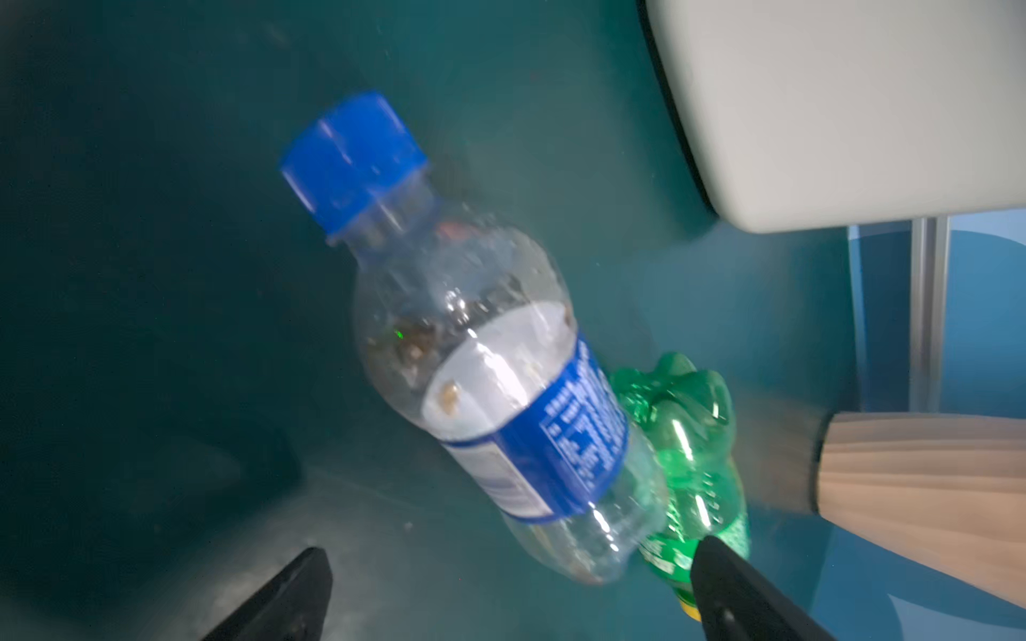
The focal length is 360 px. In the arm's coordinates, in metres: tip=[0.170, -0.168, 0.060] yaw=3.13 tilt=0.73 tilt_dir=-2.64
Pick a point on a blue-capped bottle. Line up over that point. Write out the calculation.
Blue-capped bottle: at (472, 355)
Where the gripper would land: (417, 486)
Gap right in the image ≈ -0.007 m (measured in the arm's xy plane; from this camera angle, the point appears right of the landing spot)
Gap up in the image ≈ 0.051 m
Image right, in the arm's axes = (cos(yaw), sin(yaw)) = (cos(3.13), sin(3.13)) = (-1.000, 0.012)
Image up, in the arm's axes = (-sin(yaw), cos(yaw)) = (-0.012, -1.000)
Move = gap right × image right + gap up × image up = -0.007 × (-1.000, 0.012) + 0.051 × (-0.012, -1.000) = (0.006, -0.051) m
Target = tip + move = (0.170, -0.168) + (0.006, -0.051) = (0.176, -0.219) m
Distance to move = √(0.006² + (-0.051)²) = 0.051 m
Lined up to begin with (within 0.02 m)? 0.051 ≥ 0.02, so no
